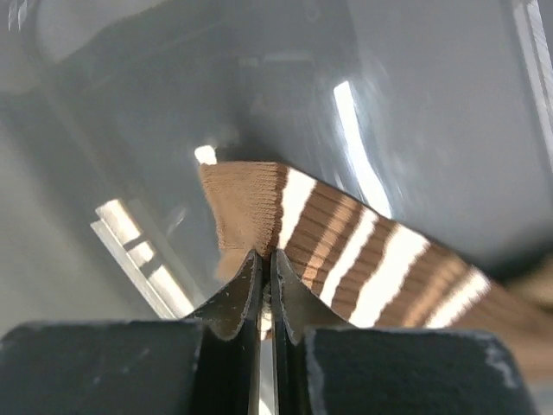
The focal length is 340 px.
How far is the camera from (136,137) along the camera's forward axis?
0.151 metres

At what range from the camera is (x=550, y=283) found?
17.2cm

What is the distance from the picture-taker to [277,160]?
154mm

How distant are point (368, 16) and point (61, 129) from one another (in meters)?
0.140

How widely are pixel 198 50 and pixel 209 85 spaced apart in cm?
1.4

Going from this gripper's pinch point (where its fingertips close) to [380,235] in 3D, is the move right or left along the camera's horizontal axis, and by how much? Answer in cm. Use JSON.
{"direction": "right", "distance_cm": 5.5}

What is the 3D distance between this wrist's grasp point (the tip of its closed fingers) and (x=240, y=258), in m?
0.018

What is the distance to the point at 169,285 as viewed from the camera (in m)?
0.176

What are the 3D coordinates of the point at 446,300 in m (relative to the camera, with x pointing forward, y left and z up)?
(0.179, -0.090, -0.048)

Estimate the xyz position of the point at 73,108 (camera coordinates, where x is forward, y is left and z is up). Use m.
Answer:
(0.146, 0.089, 0.044)

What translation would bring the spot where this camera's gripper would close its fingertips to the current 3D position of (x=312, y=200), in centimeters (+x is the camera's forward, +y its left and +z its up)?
(0.5, -2.0, 2.5)

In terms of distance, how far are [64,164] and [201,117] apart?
0.224ft

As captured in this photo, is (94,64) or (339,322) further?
(94,64)

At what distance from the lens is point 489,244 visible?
17.0cm

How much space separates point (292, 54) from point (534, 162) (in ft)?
0.401

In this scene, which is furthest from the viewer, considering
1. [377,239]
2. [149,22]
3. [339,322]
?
[377,239]

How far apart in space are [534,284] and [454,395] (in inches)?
7.39

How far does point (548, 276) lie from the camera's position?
0.565 ft

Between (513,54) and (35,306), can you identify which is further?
(35,306)

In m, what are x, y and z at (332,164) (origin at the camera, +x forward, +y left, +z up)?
(0.156, -0.026, 0.021)

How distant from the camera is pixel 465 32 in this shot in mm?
137

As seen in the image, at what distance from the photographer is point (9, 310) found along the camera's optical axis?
0.594 ft

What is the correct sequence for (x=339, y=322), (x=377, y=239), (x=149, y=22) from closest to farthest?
(x=339, y=322)
(x=149, y=22)
(x=377, y=239)

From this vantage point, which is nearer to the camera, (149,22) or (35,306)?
(149,22)

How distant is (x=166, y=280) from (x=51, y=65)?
0.110m

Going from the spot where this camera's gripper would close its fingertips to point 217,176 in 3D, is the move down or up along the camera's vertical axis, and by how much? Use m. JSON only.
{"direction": "up", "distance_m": 0.035}

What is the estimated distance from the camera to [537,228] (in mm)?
167
